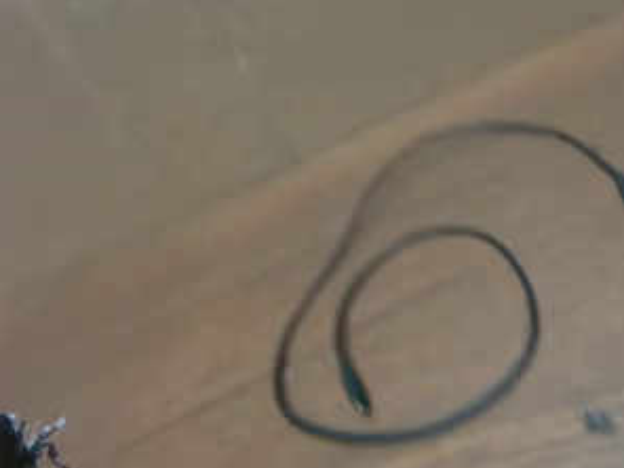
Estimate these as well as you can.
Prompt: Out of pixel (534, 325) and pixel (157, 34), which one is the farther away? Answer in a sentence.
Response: For pixel (534, 325) versus pixel (157, 34), the deeper object is pixel (157, 34).

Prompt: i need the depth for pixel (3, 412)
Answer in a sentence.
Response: Pixel (3, 412) lies at roughly 0.591 m from the camera.

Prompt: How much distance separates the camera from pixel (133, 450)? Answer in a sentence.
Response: The camera's distance to pixel (133, 450) comes out to 0.450 m.

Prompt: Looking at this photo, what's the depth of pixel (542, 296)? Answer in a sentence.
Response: In camera coordinates, pixel (542, 296) has a depth of 0.354 m.

